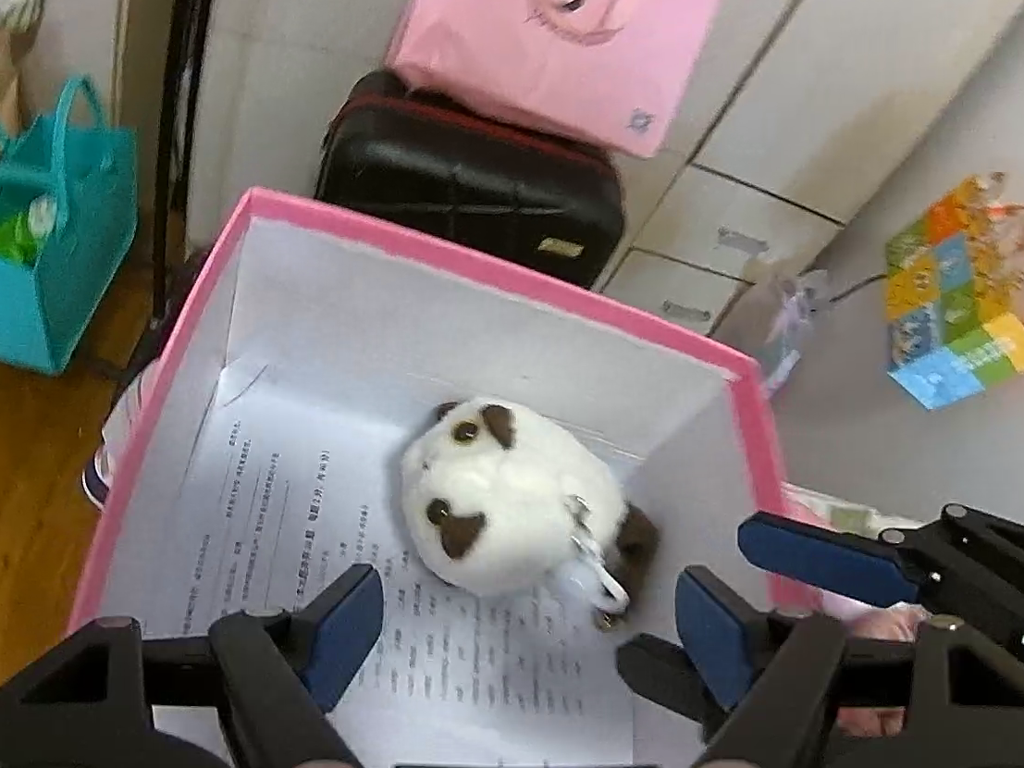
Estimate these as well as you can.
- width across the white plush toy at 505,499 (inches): 2.8
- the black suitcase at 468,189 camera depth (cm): 71.2
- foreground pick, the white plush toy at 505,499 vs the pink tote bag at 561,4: white plush toy
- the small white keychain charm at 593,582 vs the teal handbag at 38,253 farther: teal handbag
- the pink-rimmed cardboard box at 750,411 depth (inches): 10.3
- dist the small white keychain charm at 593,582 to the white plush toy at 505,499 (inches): 1.9
